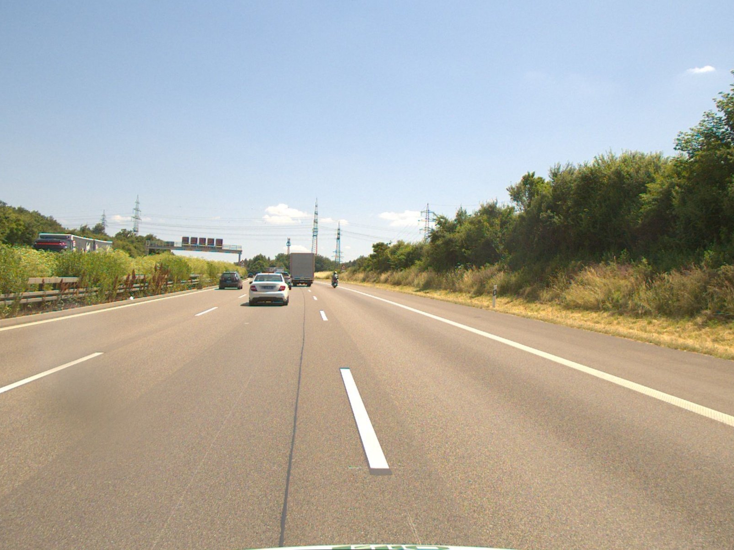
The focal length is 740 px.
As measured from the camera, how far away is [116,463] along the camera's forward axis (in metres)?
5.91

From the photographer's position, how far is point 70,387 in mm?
9710

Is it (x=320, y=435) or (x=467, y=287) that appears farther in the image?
(x=467, y=287)

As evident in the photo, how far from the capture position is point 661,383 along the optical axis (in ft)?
35.9

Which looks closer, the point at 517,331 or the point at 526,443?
the point at 526,443

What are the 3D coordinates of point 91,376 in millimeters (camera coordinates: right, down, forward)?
(-4022, 1423, 10744)

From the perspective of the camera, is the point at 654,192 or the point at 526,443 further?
the point at 654,192

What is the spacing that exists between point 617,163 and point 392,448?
113 feet

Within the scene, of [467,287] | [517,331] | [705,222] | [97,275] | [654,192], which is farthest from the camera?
[467,287]

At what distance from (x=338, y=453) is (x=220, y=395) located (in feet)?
10.8

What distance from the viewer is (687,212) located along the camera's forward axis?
28.4m

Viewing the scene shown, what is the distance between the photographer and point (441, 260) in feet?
248

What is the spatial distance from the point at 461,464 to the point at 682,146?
2591cm

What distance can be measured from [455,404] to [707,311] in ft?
49.9

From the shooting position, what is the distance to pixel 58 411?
26.4 ft

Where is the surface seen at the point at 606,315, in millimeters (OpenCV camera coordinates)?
(8813, 1419, 27505)

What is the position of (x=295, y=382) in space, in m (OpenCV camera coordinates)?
(-0.99, 1.42, 10.21)

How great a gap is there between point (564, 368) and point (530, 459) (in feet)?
21.5

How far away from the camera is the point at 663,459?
6.37 meters

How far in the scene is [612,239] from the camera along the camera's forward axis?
3670cm

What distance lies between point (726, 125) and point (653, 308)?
29.3 ft

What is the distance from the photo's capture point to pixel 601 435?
7311 mm

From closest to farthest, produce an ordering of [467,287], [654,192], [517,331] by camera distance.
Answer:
[517,331]
[654,192]
[467,287]
